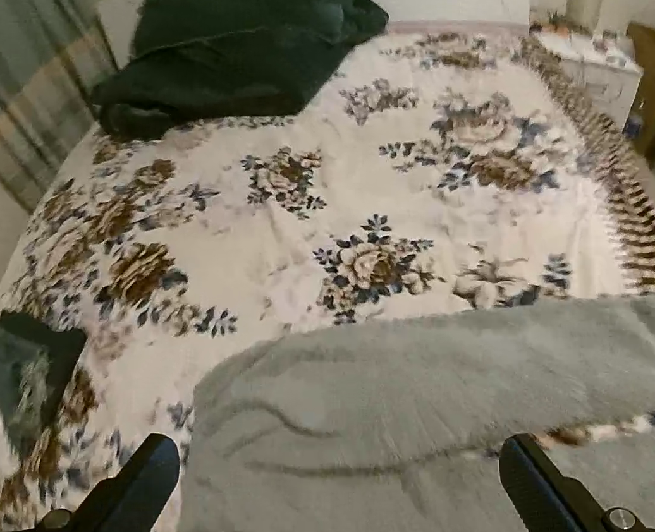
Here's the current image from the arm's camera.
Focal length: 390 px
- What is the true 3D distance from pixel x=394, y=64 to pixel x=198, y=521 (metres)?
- about 1.285 metres
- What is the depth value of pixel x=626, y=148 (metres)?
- about 0.746 metres
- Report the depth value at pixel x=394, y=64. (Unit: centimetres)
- about 112.2 centimetres
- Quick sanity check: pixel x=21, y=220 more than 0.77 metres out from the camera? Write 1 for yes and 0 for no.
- 1
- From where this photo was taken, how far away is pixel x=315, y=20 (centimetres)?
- about 110.7 centimetres
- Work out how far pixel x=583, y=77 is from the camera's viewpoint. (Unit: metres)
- about 1.182 metres
